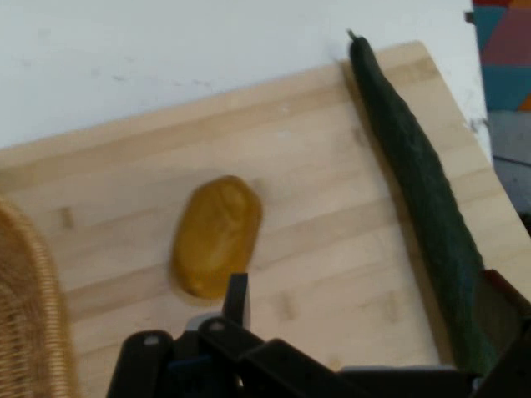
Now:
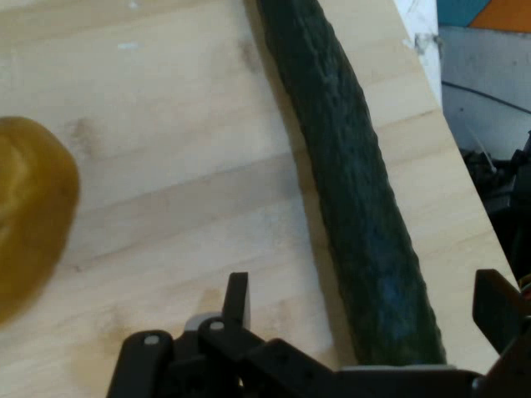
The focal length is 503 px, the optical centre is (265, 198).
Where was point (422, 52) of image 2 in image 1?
[476, 131]
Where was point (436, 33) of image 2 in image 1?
[486, 118]
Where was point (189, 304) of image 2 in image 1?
[330, 291]
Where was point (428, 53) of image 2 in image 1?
[480, 132]
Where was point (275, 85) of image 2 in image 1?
[377, 154]
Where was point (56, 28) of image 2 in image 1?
[239, 125]
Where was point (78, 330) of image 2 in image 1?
[262, 306]
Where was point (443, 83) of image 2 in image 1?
[496, 156]
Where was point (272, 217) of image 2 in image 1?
[381, 237]
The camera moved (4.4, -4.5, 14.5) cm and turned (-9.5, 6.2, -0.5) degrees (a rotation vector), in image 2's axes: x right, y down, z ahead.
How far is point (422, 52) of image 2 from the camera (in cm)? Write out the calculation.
In image 1: (476, 131)
Lens distortion: small
With the camera's turn undone = (476, 131) rotated by (9.5, -6.2, 0.5) degrees = (422, 49)
Disparity in y = 49 - 52 = -3 px, too small to triangulate
Depth ≈ 31.3 cm
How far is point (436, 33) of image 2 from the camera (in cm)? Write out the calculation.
In image 1: (486, 118)
Lens distortion: small
With the camera's turn undone = (486, 118) rotated by (9.5, -6.2, 0.5) degrees = (432, 36)
Disparity in x = 432 - 436 = -4 px, too small to triangulate
Depth ≈ 31.9 cm
